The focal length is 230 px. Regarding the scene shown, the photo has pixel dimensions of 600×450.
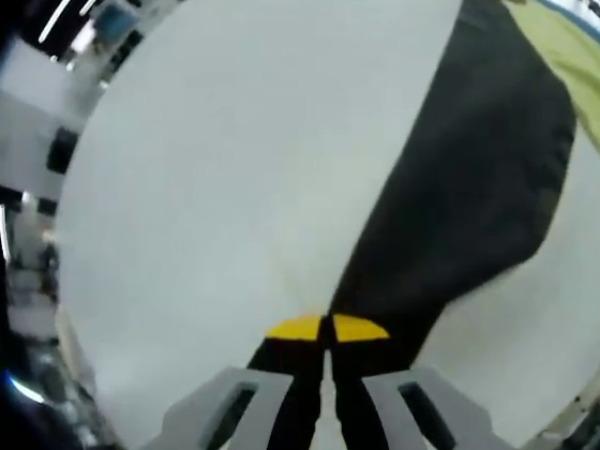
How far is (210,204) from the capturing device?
17.3cm

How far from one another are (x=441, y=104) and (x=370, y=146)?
0.064 metres

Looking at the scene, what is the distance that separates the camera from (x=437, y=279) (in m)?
0.108

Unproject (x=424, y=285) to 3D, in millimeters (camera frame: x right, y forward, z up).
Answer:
(68, 109, -34)

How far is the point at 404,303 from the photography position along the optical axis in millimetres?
111

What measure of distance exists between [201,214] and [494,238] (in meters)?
0.211

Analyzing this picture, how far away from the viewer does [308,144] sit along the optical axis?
0.149 meters

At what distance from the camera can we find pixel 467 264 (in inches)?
4.09

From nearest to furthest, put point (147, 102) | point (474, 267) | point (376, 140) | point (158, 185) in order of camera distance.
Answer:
point (474, 267) < point (376, 140) < point (158, 185) < point (147, 102)

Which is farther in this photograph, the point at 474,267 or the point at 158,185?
the point at 158,185

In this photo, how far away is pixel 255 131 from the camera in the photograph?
0.546 feet

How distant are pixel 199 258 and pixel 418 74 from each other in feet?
0.728

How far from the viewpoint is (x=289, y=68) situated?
16.5 centimetres

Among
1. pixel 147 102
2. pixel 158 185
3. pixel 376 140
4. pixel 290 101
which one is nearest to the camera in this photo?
pixel 376 140

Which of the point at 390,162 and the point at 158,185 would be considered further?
the point at 158,185

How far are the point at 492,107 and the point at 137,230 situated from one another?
1.163 feet

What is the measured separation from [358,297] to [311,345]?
0.051 m

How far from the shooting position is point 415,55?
127 mm

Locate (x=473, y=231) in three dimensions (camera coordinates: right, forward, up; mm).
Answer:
(99, 105, -5)

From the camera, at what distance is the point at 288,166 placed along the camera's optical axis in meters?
0.152

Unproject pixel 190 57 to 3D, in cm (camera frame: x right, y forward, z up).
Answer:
(-16.8, 23.6, 23.7)

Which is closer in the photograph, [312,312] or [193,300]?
[312,312]

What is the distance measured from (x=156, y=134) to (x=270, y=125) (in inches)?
6.74
